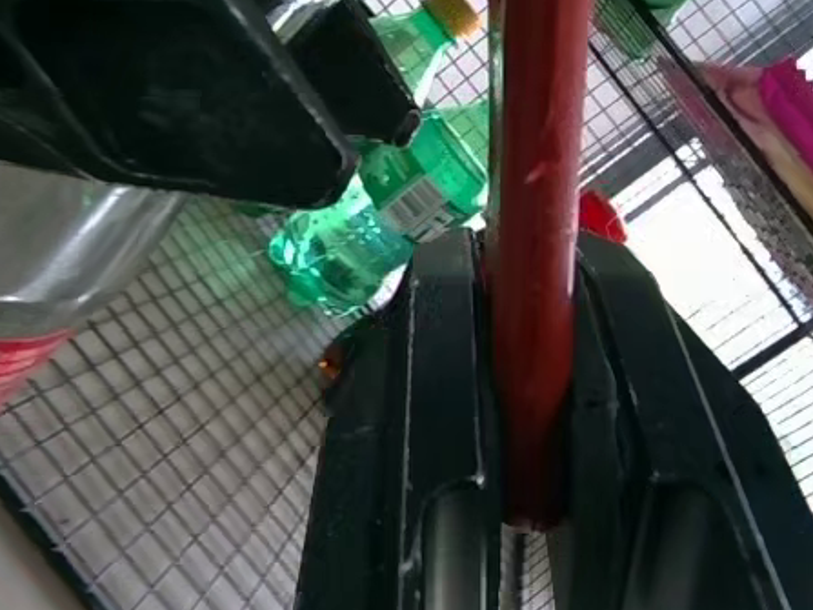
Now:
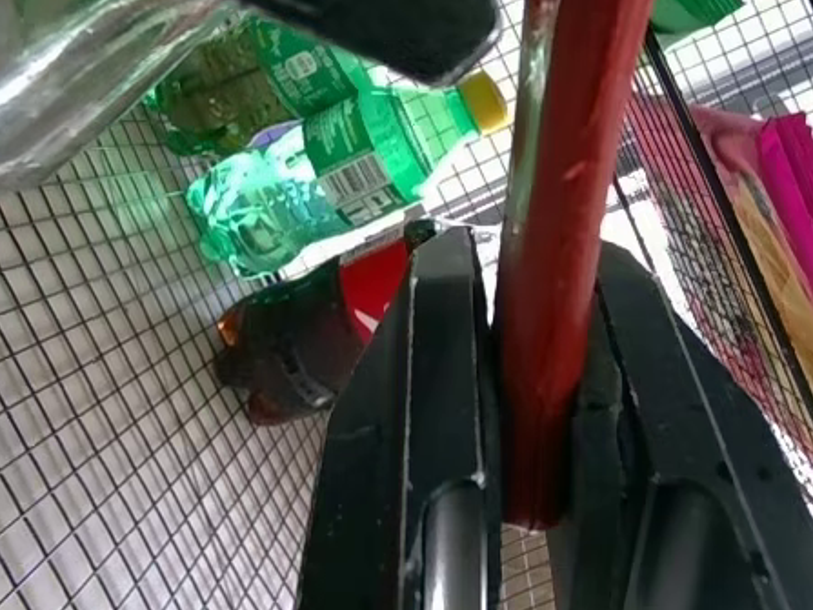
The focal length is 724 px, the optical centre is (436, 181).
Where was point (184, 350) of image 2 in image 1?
[293, 394]
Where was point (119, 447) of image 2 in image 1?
[249, 490]
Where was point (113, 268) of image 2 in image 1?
[214, 332]
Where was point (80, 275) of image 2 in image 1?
[186, 345]
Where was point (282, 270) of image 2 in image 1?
[372, 301]
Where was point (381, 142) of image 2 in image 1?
[432, 166]
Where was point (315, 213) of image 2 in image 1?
[388, 243]
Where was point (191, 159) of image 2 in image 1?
[266, 218]
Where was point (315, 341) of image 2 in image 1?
hidden
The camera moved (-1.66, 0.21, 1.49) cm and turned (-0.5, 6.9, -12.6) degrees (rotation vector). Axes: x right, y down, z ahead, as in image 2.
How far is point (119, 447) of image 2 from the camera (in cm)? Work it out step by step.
Same point in image 1: (249, 490)
Lens distortion: small
Without the rotation = (249, 490) rotated by (0.5, -6.9, 12.6) degrees = (88, 436)
Parallax in x = 88 - 119 = -31 px
Pixels from centre = 88 - 436 = -348 px
Depth = (focal length * move right - pixels from centre * move ahead) / parallax = (724 * (-1.66) - (-348) * 1.49) / (-31) = (-1201.84 - (-518.52)) / (-31) = -683.32 / (-31) = 22.0 cm
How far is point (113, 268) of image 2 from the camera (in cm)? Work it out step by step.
Same point in image 1: (214, 332)
Lens distortion: small
Without the rotation = (214, 332) rotated by (0.5, -6.9, 12.6) degrees = (87, 268)
Parallax in x = 87 - 113 = -26 px
Pixels from centre = 87 - 436 = -349 px
Depth = (focal length * move right - pixels from centre * move ahead) / parallax = (724 * (-1.66) - (-349) * 1.49) / (-26) = (-1201.84 - (-520.01)) / (-26) = -681.83 / (-26) = 26.2 cm
